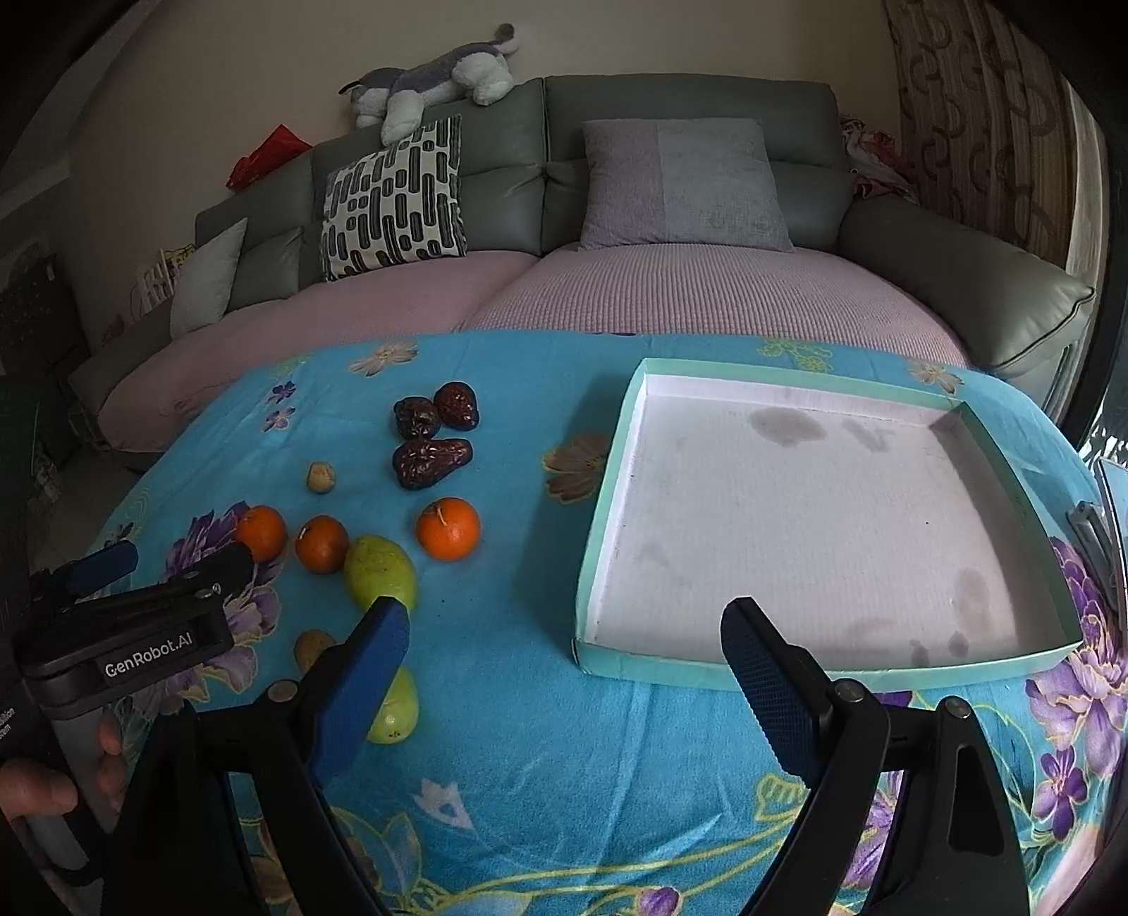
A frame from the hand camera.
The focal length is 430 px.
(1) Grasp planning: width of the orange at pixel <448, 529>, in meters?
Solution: roughly 0.035 meters
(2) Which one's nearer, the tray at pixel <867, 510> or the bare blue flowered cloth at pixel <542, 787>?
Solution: It looks like the bare blue flowered cloth is nearer.
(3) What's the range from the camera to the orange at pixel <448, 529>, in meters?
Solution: Its depth is about 0.219 meters.
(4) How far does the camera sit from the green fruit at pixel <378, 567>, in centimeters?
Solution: Maybe 19.6 centimeters.
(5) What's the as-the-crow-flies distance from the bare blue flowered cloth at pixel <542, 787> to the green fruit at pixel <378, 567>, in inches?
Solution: Just about 5.0 inches.
